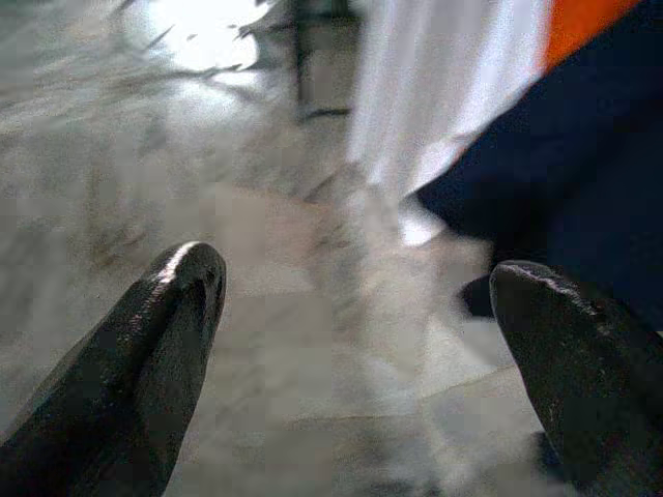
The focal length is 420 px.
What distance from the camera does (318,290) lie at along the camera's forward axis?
0.933m

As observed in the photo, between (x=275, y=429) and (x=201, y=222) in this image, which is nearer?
(x=275, y=429)

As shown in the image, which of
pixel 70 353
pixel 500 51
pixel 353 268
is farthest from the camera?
pixel 353 268

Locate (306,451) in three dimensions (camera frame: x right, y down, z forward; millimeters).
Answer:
(-53, 371, 766)

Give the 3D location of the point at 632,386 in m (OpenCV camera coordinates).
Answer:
(0.044, 0.020, 0.062)

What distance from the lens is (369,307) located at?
0.912 metres

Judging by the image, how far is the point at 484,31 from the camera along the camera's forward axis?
0.666 metres

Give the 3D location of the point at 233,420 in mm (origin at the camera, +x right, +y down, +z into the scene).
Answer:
(-189, 322, 786)

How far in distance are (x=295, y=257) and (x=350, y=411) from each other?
1.199 feet

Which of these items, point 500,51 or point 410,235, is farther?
point 410,235

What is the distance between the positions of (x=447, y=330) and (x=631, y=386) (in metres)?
0.860

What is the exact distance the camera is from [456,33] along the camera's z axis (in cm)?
70.7

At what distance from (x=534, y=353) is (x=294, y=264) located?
2.943ft

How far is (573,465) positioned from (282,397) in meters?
0.787

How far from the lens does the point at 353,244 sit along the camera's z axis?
101.4cm

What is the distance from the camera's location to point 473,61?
0.700m

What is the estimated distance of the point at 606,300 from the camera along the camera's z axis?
0.239ft

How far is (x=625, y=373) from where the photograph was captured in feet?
0.207

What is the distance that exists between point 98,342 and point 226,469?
0.800m

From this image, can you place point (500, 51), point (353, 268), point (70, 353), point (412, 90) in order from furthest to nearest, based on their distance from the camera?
point (353, 268) > point (412, 90) > point (500, 51) > point (70, 353)

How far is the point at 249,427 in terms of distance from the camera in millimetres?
782

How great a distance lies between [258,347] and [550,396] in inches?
32.14

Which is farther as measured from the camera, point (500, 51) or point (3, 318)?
point (3, 318)
